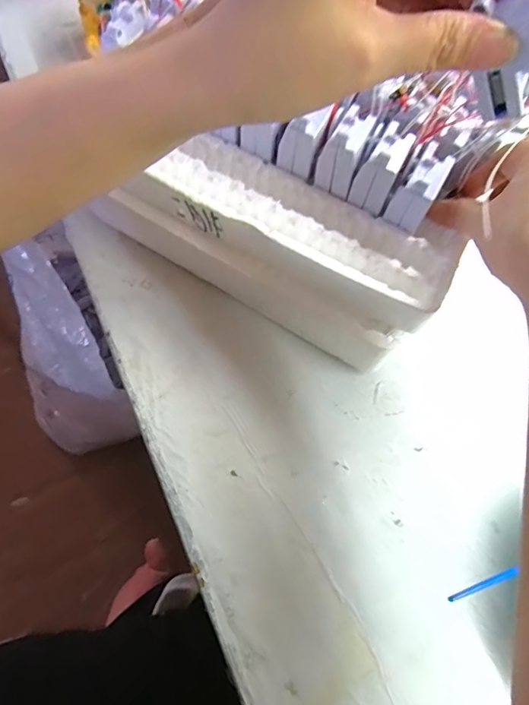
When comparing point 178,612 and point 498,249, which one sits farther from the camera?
point 178,612

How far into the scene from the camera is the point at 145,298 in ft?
1.094

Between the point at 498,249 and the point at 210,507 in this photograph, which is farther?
the point at 210,507

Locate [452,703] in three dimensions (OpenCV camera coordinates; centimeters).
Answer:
(10.1, 18.9, 24.7)

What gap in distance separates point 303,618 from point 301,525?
48mm

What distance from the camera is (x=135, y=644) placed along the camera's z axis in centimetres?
44.7

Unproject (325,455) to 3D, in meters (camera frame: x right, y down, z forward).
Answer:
(0.039, 0.066, 0.296)

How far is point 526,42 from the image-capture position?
6.93 inches

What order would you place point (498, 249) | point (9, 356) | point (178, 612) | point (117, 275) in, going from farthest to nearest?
point (9, 356) → point (178, 612) → point (117, 275) → point (498, 249)

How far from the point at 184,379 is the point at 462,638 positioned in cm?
22.2

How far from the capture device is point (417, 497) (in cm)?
29.1

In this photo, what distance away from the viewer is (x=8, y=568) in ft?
2.968

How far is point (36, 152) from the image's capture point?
0.676 feet

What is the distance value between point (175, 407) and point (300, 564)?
122mm

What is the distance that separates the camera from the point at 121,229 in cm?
34.6

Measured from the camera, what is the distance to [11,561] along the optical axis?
0.910 meters

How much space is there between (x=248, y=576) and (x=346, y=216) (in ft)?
0.757

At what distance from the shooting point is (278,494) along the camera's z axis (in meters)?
0.282

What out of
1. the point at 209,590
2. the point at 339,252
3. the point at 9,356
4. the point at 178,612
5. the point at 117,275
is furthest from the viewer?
the point at 9,356

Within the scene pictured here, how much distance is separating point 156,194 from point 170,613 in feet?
1.314

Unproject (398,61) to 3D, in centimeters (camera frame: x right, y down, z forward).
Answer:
(5.0, -10.9, 17.2)

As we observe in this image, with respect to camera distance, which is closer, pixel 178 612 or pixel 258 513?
pixel 258 513

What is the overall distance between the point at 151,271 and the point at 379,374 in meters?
0.183
